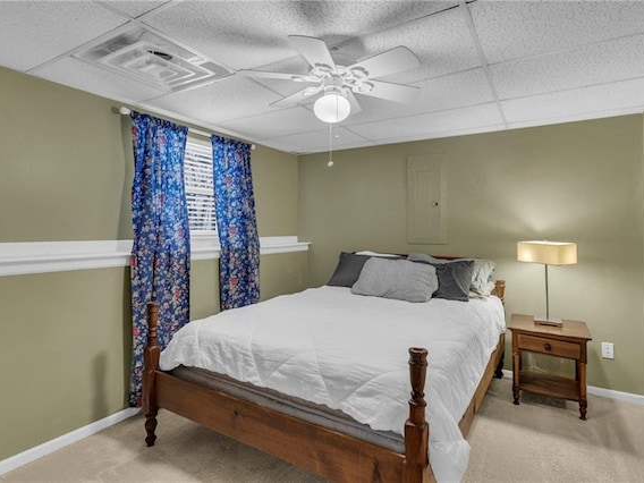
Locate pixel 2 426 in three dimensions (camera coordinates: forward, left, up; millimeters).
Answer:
(2074, 1831, -1064)

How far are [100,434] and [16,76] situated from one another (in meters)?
2.33

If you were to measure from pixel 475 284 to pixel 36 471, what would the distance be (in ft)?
10.6

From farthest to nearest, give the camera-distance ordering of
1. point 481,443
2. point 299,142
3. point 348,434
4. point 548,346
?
point 299,142
point 548,346
point 481,443
point 348,434

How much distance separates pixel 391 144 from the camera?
12.8 ft

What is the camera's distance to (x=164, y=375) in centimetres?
223

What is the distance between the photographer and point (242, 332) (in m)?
2.06

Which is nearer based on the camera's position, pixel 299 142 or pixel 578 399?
pixel 578 399

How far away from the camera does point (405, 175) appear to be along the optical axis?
383cm

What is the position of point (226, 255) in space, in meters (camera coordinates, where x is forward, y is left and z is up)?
(3.40, 0.91, -0.13)

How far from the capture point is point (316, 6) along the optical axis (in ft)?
4.94

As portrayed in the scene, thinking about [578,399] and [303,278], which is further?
[303,278]

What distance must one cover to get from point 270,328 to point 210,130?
214 centimetres

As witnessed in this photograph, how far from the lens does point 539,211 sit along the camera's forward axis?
3.18 m

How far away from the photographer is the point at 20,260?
2091 millimetres

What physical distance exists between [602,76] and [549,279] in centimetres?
167

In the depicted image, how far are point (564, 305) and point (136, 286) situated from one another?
3478 millimetres

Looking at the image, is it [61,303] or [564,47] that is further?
[61,303]

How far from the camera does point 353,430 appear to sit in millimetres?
1582

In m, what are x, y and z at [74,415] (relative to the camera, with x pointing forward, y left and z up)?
(2.38, 1.63, -1.15)

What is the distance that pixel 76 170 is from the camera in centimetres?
242

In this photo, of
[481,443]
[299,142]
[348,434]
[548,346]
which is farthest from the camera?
[299,142]

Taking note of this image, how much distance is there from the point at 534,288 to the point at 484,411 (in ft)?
3.95
